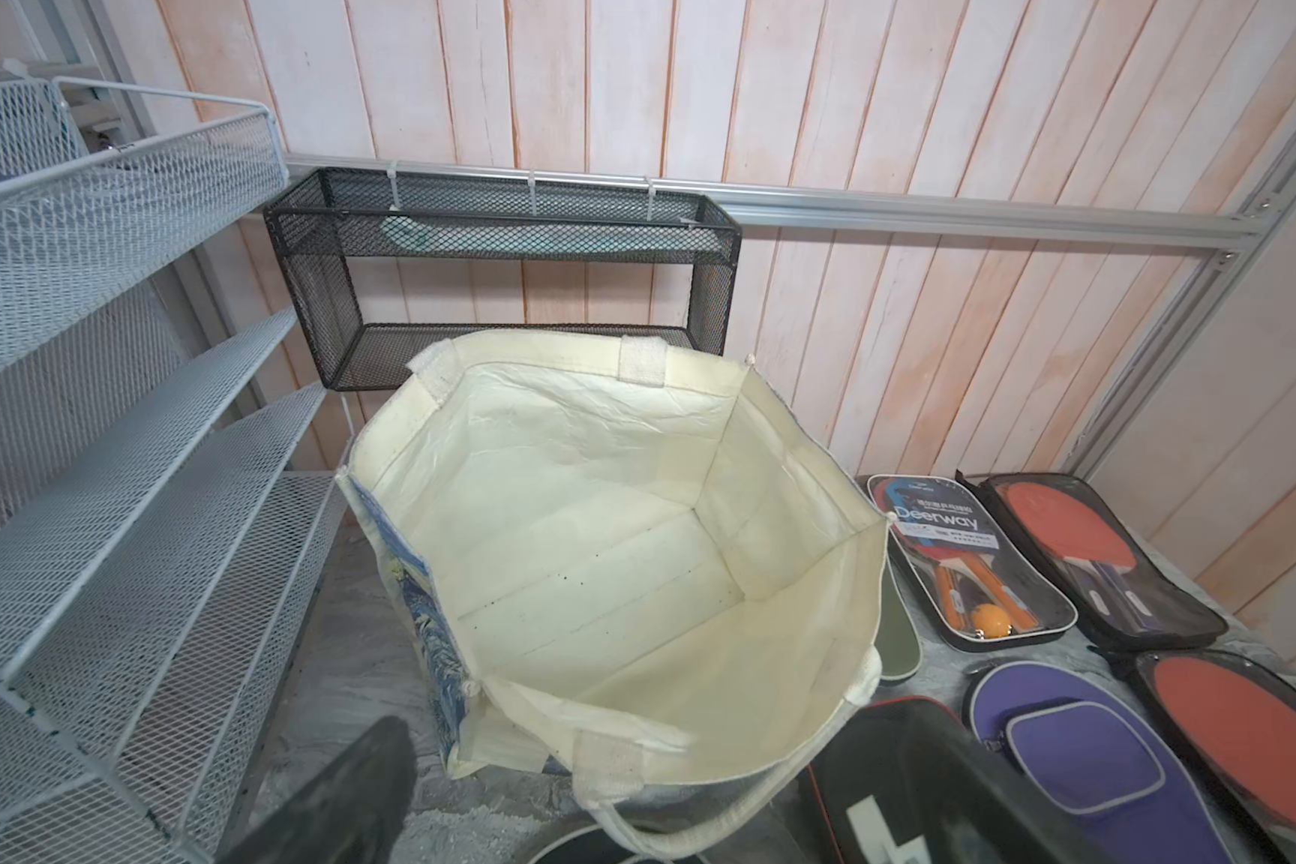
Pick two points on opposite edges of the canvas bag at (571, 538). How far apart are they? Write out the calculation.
Real size ≈ 31.3 cm
Edge pixels: (413, 358), (786, 782)
Size in pixels = sqrt((786 - 413)^2 + (782 - 358)^2) = 565 px
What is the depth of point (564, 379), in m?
0.379
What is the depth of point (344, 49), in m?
0.397
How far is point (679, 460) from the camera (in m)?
0.457
